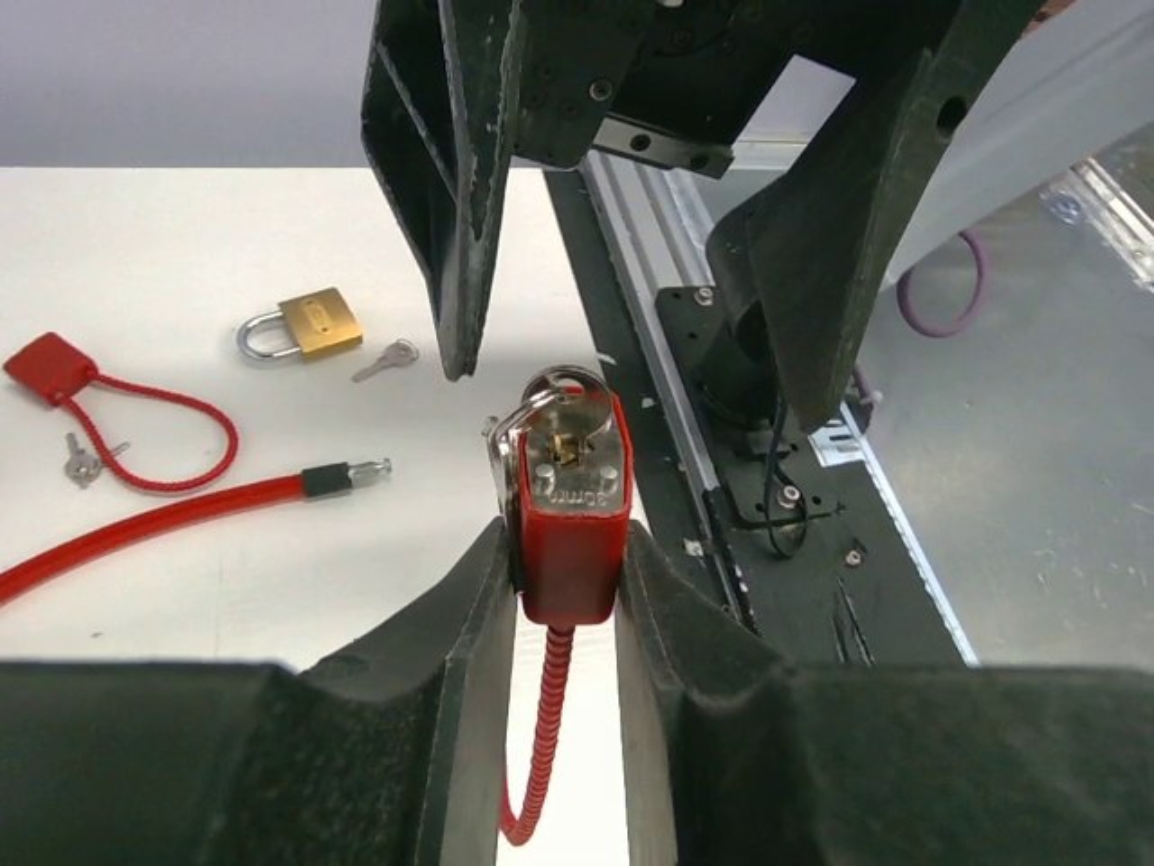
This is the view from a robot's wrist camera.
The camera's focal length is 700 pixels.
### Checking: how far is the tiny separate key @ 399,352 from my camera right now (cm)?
46.4 cm

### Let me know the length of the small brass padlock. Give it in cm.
7.2 cm

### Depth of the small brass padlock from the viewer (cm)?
45.2 cm

